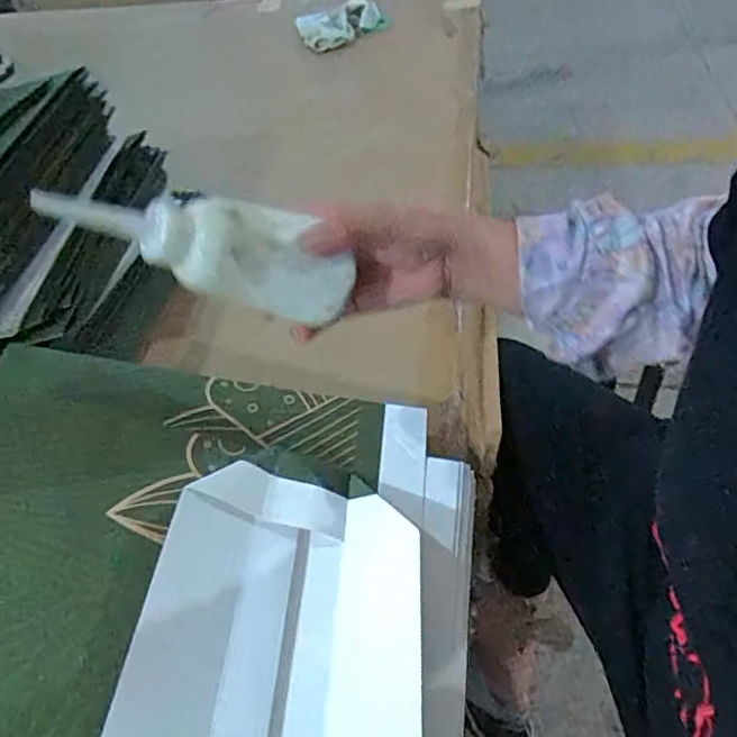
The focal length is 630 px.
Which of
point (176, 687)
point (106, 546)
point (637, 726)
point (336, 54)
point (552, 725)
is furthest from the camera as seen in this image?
point (336, 54)

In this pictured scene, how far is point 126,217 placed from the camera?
0.303 metres

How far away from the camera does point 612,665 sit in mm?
435

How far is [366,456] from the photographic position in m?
0.459

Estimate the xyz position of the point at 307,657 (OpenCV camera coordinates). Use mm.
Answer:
(-36, 171, 369)

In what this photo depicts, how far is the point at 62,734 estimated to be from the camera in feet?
1.011

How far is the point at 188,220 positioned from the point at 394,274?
134 millimetres

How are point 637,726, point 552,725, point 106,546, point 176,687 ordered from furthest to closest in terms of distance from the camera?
point 552,725 > point 637,726 > point 106,546 > point 176,687

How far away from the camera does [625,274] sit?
385 mm

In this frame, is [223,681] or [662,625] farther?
[662,625]

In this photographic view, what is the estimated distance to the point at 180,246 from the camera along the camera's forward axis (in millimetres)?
312

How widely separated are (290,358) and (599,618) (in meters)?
0.328

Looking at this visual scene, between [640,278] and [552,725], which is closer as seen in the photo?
[640,278]

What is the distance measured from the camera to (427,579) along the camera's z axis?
40.2 cm

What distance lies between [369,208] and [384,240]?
0.077 feet

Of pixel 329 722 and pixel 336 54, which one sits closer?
pixel 329 722

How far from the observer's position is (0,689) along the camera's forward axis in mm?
313

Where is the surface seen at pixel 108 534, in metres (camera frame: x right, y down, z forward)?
(-0.153, 0.097, 0.367)

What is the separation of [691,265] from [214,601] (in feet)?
1.142

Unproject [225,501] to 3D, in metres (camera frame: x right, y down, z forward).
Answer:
(-0.087, 0.081, 0.381)

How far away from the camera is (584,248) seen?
0.393 metres

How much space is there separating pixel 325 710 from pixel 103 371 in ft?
0.928

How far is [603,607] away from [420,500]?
159 millimetres
